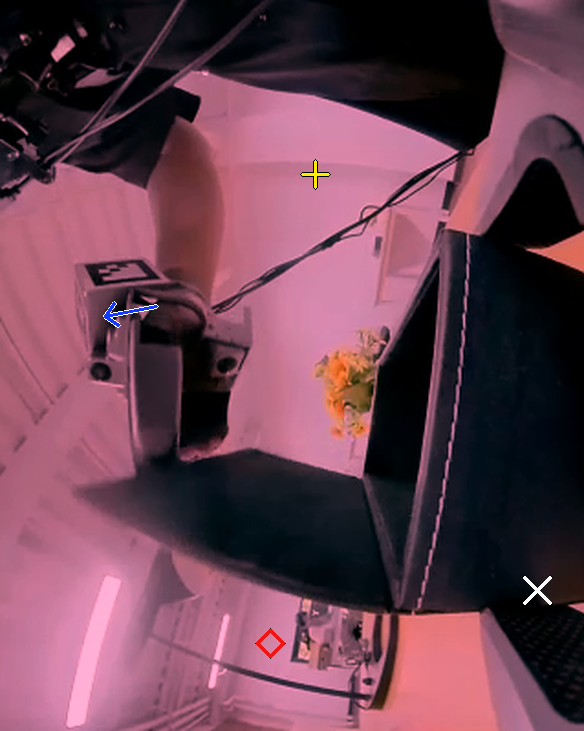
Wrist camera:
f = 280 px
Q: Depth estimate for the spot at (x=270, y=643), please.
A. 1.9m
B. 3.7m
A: B
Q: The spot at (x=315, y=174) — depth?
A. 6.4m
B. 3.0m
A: B
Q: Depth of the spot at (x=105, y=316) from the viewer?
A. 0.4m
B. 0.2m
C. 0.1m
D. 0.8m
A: B
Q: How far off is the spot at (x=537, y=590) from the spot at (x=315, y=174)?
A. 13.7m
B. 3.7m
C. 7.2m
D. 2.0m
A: B
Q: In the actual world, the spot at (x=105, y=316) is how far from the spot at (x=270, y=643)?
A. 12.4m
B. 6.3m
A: B
